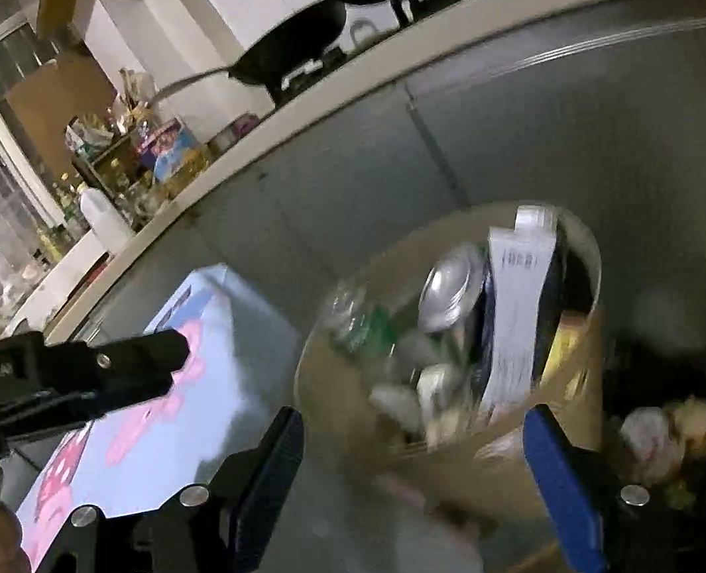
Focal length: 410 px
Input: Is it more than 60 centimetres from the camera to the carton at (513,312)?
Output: Nope.
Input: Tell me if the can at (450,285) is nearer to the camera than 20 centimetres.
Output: Nope.
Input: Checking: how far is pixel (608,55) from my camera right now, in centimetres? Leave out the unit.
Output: 27.3
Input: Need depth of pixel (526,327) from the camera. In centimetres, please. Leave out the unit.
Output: 22.8
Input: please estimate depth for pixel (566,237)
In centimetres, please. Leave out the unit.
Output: 22.5
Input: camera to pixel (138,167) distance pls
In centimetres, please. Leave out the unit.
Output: 130.5
